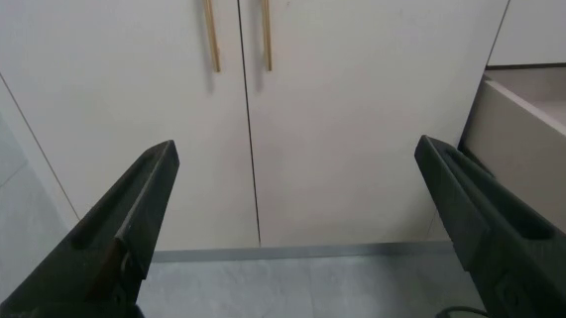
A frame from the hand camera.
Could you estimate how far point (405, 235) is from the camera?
Maybe 81.2 cm.

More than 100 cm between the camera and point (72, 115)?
No

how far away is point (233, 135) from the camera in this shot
Depth: 61.5 cm.

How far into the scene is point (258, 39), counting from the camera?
I'd estimate 50.9 cm.

